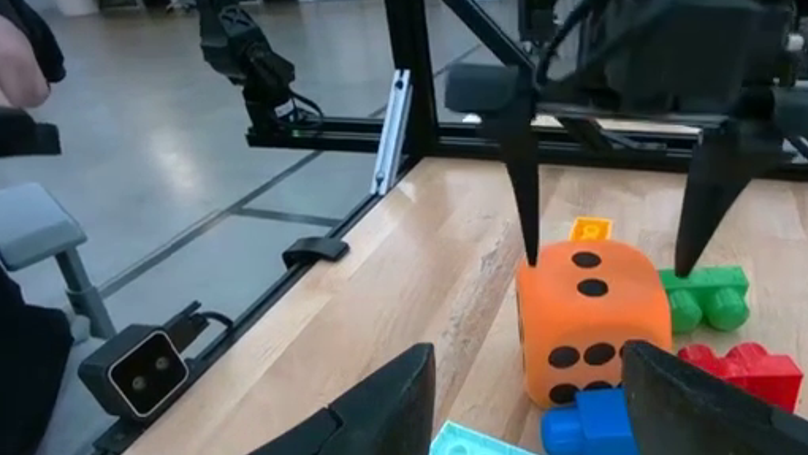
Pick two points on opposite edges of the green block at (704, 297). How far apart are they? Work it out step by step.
True span ≈ 3.8 cm
Endpoints: (703, 269), (706, 322)
Span in the image = sqrt((706 - 703)^2 + (322 - 269)^2) = 53 px
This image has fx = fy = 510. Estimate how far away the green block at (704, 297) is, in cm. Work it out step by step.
Distance = focal length * true span / span in the image = 510 * 3.8 / 53 = 36.6 cm
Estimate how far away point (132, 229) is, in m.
2.325
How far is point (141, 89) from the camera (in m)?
4.284
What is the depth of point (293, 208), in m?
2.359
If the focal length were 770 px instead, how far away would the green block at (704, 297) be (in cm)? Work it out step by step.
Distance = focal length * true span / span in the image = 770 * 3.8 / 53 = 55.2 cm
